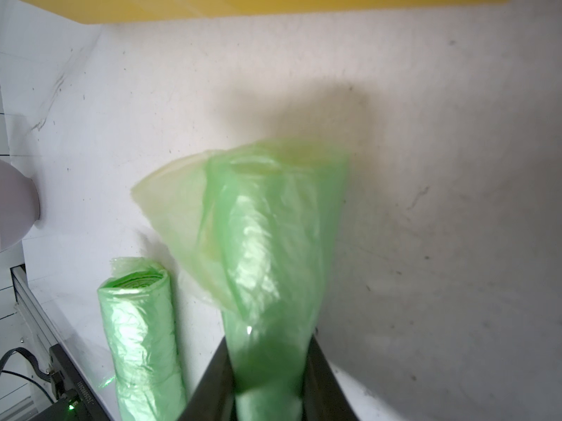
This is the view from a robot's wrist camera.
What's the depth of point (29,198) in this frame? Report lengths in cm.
About 26 centimeters.
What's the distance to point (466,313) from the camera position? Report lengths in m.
Somewhere near 0.07 meters.
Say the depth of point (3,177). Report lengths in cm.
Approximately 24 centimeters.
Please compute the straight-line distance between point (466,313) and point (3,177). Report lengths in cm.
I'd say 40 centimeters.
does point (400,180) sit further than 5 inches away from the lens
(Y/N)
N.
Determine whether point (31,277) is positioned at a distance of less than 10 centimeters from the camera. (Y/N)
N.
